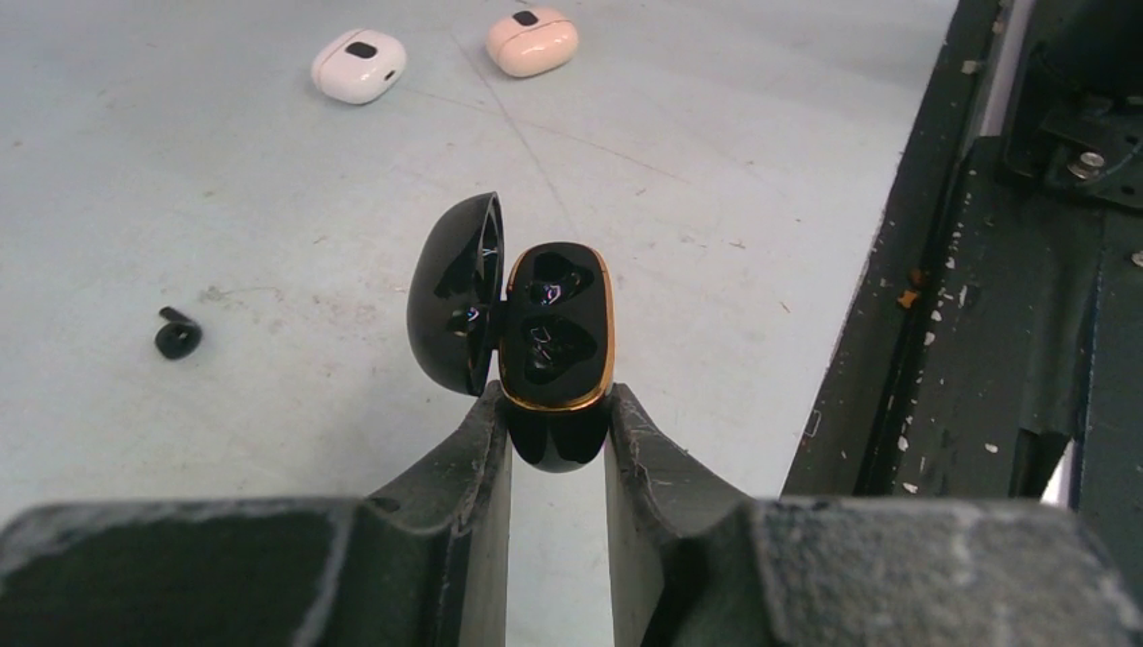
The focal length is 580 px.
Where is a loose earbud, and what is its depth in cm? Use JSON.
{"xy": [175, 333], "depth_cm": 25.2}
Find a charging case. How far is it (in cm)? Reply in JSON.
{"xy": [555, 337], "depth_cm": 11.8}
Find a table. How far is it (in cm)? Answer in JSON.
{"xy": [270, 202], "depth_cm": 30.5}
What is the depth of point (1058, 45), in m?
0.314
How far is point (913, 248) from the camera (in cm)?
29.4
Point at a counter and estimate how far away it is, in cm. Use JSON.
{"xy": [202, 175], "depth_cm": 31.7}
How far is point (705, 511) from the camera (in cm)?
7.2
